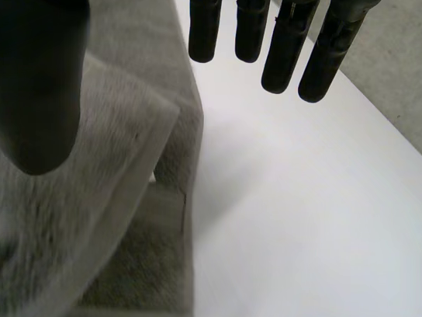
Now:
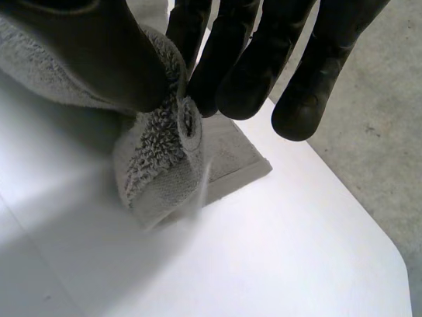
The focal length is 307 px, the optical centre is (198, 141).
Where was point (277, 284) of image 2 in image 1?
[350, 231]
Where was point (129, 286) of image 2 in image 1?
[223, 215]
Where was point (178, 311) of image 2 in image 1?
[264, 239]
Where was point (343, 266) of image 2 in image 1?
[417, 225]
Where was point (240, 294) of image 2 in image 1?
[316, 234]
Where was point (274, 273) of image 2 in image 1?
[347, 221]
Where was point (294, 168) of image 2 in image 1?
[364, 132]
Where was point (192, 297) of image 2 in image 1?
[275, 231]
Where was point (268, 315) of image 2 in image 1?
[343, 255]
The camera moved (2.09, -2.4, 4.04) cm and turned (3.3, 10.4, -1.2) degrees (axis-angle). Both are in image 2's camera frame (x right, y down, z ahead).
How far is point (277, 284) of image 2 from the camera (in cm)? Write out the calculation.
Match in image 1: (350, 231)
Lens distortion: small
With the camera's turn undone = (350, 231) rotated by (-3.3, -10.4, 1.2) degrees = (286, 246)
Disparity in y = 246 − 284 = -38 px
Pixels from centre = 246 − 141 = 105 px
Depth = (focal length × move down − pixels from centre × move ahead) ÷ disparity = (307 × (-2.4) − 105 × 4.04) ÷ (-38) = (-736.8 − 424.2) ÷ (-38) = -1161 ÷ (-38) = 30.6 cm
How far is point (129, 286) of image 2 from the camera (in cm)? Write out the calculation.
Match in image 1: (223, 215)
Lens distortion: small
With the camera's turn undone = (223, 215) rotated by (-3.3, -10.4, 1.2) degrees = (165, 234)
Disparity in y = 234 − 286 = -52 px
Pixels from centre = 234 − 141 = 93 px
Depth = (focal length × move down − pixels from centre × move ahead) ÷ disparity = (307 × (-2.4) − 93 × 4.04) ÷ (-52) = (-736.8 − 375.72) ÷ (-52) = -1112.52 ÷ (-52) = 21.4 cm
